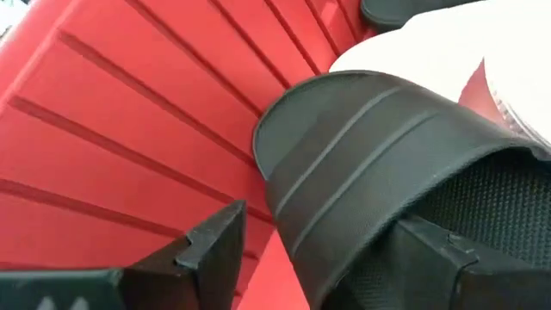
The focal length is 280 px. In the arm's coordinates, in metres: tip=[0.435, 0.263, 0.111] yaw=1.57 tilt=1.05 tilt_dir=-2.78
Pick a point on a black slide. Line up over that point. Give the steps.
Black slide: pixel (410, 186)
Spot straight below the gripper: (307, 209)
Gap right in the image: about 0.039 m
Gap up in the image: about -0.004 m
Image right, in the arm's axes = (cos(yaw), sin(yaw)) = (cos(1.57), sin(1.57)) = (0.001, 1.000)
Image up, in the arm's axes = (-sin(yaw), cos(yaw)) = (-1.000, 0.001)
Move = gap right * image right + gap up * image up = 0.039 * (0.001, 1.000) + (-0.004) * (-1.000, 0.001) = (0.004, 0.039) m
Goal = tip + move = (0.435, 0.263) + (0.004, 0.039) = (0.439, 0.302) m
Distance to move = sqrt(0.004^2 + 0.039^2) = 0.039 m
Already lined up (within 0.02 m)? 0.039 >= 0.02, so no
